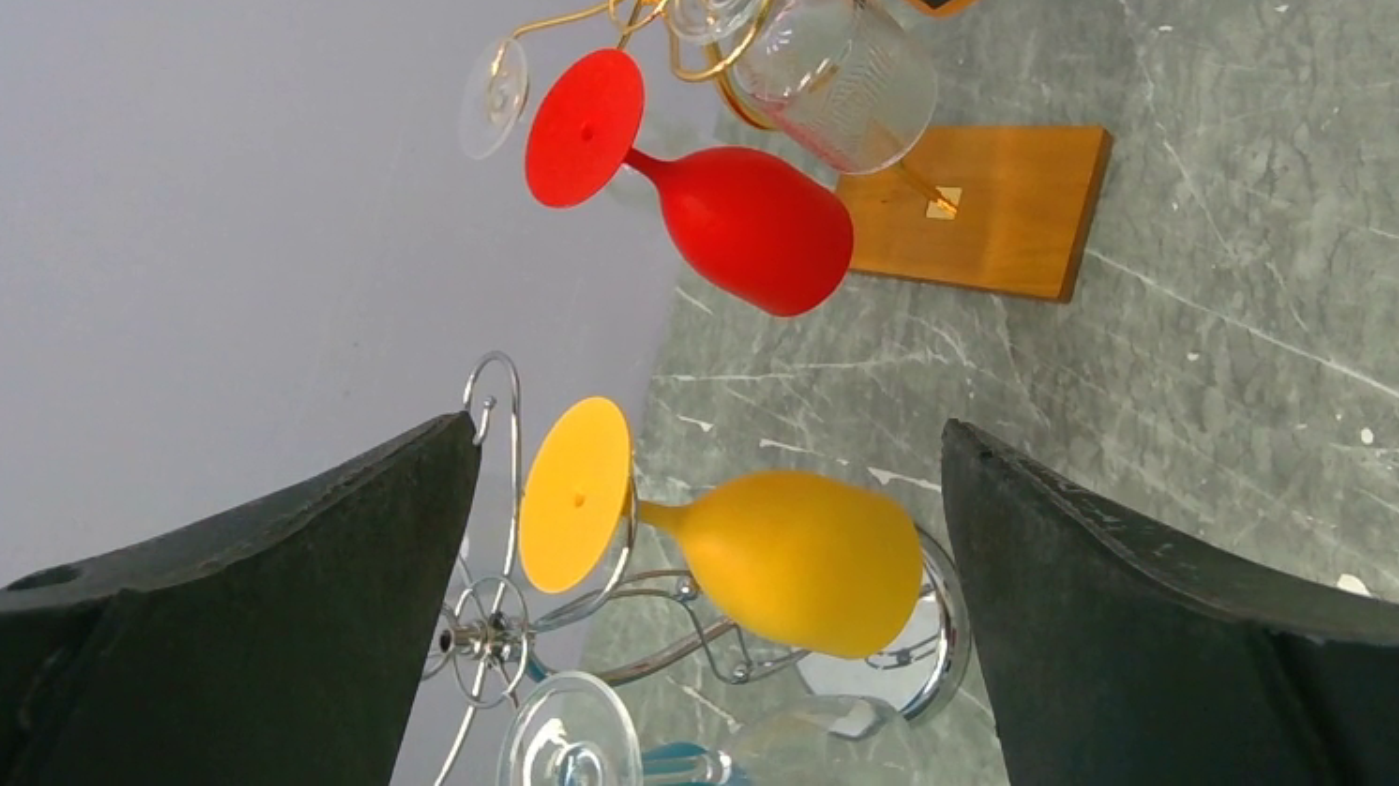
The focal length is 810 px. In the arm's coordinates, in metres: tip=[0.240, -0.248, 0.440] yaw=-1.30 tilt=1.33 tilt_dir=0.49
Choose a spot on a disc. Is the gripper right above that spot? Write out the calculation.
Disc: pixel (576, 494)
Going straight down, the gripper lands at: (1231, 577)
Error right in the picture ≈ -0.152 m
Error up in the picture ≈ 0.016 m
Picture right, in the arm's axes = (cos(yaw), sin(yaw)) = (cos(-1.30), sin(-1.30)) = (0.267, -0.964)
Picture up, in the arm's axes = (-sin(yaw), cos(yaw)) = (0.964, 0.267)
Move = error right × picture right + error up × picture up = -0.152 × (0.267, -0.964) + 0.016 × (0.964, 0.267) = (-0.025, 0.151) m
Target = tip + move = (0.240, -0.248) + (-0.025, 0.151) = (0.215, -0.097) m
Distance to move = √((-0.025)² + 0.151²) = 0.153 m
Lined up (within 0.02 m)? 0.153 ≥ 0.02, so no
